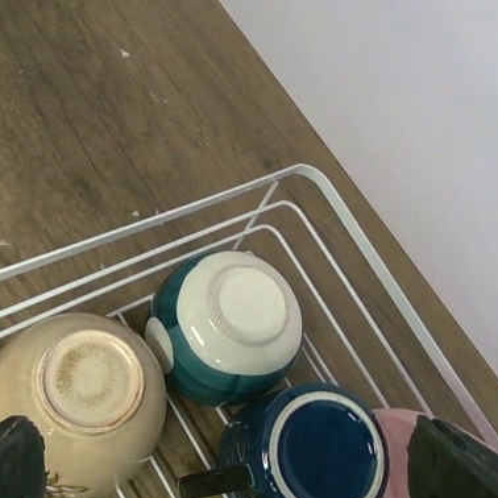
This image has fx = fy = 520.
Would the cream bowl located at (73, 402) appear on the right or left if this photo were shown unmirrored?
Answer: left
When the cream bowl located at (73, 402) is dragged toward the photo's centre, which side of it trails, left or right?
Answer: left
If the gripper swept sideways toward the dark blue mug, which of its sides, right or left, would the gripper reach first, as seen from the camera?
Answer: left
